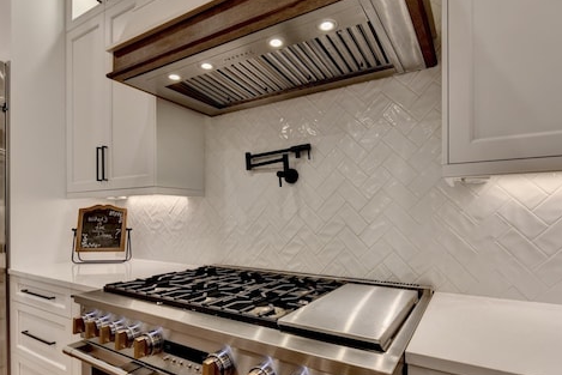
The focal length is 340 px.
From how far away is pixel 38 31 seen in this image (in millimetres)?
2253

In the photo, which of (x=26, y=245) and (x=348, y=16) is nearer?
(x=348, y=16)

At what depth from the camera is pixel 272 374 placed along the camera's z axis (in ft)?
2.72

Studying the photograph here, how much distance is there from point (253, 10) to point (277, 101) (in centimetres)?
64

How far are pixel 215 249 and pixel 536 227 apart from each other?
149 cm

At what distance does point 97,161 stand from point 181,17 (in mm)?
1175

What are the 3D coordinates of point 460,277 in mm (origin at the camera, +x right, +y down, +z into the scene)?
(676, 342, 1250)

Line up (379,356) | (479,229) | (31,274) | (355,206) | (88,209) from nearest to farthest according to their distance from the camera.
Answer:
1. (379,356)
2. (479,229)
3. (355,206)
4. (31,274)
5. (88,209)

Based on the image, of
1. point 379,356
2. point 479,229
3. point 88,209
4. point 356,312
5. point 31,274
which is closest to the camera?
point 379,356

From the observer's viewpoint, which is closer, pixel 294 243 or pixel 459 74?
pixel 459 74

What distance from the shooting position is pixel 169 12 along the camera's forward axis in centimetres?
134

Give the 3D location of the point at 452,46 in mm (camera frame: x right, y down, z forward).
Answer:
(509, -415, 1040)

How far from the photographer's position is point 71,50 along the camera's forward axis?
231 centimetres

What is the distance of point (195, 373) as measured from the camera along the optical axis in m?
0.98

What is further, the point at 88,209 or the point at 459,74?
the point at 88,209

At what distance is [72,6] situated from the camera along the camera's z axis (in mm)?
2359

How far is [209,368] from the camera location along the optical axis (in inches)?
34.3

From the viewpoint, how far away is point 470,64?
3.32ft

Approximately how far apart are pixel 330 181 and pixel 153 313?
91 centimetres

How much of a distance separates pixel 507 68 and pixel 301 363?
3.15 feet

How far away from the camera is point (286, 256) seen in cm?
165

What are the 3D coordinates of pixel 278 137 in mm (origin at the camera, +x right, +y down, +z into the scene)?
(-12, -247, 1720)

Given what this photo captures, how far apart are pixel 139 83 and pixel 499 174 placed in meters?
1.45
